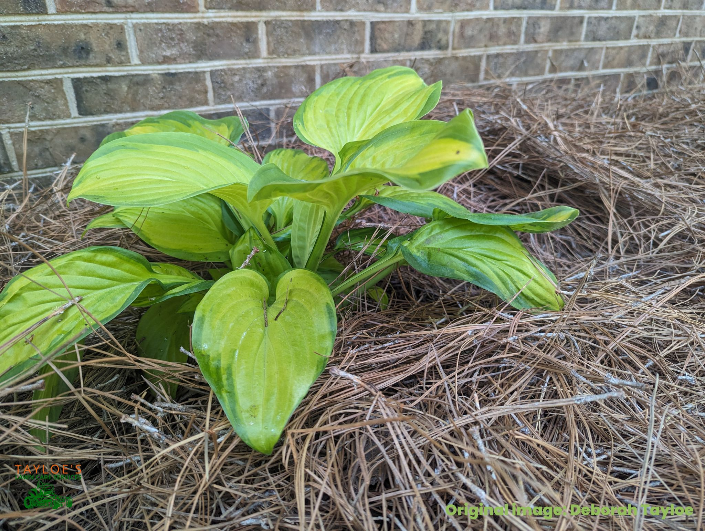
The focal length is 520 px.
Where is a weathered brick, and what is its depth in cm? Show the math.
Location: (140, 92)
Edge pixels: (77, 96), (207, 89)
Size in pixels = √((207 − 77)² + (96 − 89)²) = 130 px
Real size ≈ 20.3 cm
Depth = focal length × real size ÷ size in pixels = 520 × 20.3 ÷ 130 = 81.2 cm
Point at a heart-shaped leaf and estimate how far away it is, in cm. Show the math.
Location: (263, 347)
Edge pixels: (245, 441), (282, 275)
Size in pixels = √((282 − 245)² + (441 − 275)²) = 170 px
Real size ≈ 13.6 cm
Depth = focal length × real size ÷ size in pixels = 520 × 13.6 ÷ 170 = 41.6 cm
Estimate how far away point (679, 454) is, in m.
0.424
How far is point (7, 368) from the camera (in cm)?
42.0
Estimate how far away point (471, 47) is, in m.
1.050
